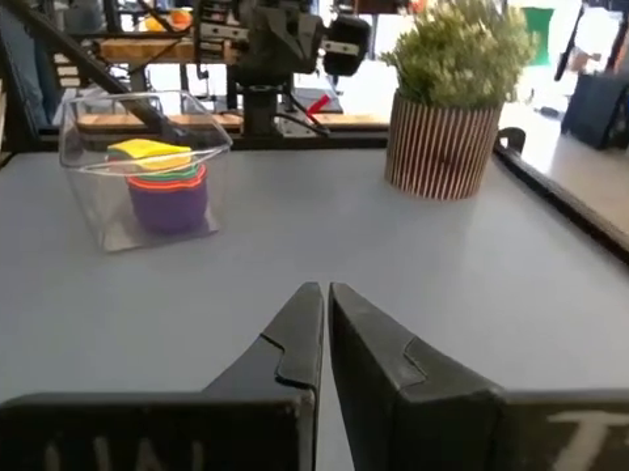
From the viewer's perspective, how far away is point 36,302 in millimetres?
345

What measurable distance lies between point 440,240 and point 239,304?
0.728 feet

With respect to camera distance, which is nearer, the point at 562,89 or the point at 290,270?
the point at 290,270

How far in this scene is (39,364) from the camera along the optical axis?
291 millimetres

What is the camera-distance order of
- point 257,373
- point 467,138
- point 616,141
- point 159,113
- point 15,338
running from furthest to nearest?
1. point 616,141
2. point 159,113
3. point 467,138
4. point 15,338
5. point 257,373

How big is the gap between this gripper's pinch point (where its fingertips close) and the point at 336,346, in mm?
15

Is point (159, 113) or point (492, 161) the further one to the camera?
point (492, 161)

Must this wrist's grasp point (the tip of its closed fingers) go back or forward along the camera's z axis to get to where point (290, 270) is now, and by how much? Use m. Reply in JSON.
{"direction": "forward", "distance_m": 0.291}

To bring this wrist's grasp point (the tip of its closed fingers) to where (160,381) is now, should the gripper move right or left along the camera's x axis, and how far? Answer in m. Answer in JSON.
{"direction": "left", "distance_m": 0.107}

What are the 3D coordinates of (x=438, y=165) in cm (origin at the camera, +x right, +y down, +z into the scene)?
(14.4, -8.2, 51.5)

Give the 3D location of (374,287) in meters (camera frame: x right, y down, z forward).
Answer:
(0.051, 0.045, 0.383)

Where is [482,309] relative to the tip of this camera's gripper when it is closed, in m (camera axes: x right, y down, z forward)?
(0.133, 0.041, 0.252)

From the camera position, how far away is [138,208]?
39.5 cm

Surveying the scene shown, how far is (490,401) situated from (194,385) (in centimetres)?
27.4

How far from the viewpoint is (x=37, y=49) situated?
60.5cm

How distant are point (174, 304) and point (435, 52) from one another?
35.7 centimetres

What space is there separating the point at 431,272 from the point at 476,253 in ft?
0.208

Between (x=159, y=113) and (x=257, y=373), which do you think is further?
(x=159, y=113)

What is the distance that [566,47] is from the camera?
132.17 inches

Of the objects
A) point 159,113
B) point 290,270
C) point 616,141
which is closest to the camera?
point 290,270

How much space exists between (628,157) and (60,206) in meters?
3.314

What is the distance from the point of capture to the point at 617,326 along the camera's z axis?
1.147 feet

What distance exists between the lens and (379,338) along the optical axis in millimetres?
78

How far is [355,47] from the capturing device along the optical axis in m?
0.456

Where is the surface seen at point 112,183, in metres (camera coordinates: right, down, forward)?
(-0.178, -0.046, 0.371)

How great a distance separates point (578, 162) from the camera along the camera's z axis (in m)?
2.780

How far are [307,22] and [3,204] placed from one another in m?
0.403
